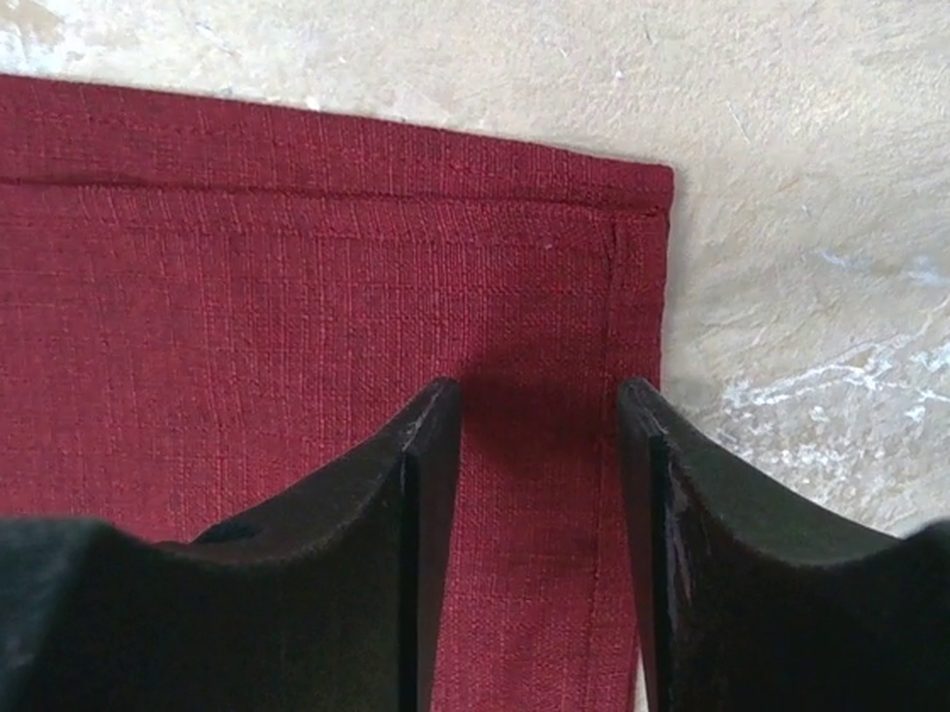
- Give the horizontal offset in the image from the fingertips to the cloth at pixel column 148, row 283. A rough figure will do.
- 9 centimeters to the left.
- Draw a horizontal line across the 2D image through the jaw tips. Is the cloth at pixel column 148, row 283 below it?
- No.
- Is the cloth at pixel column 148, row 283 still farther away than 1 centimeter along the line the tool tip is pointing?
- Yes.
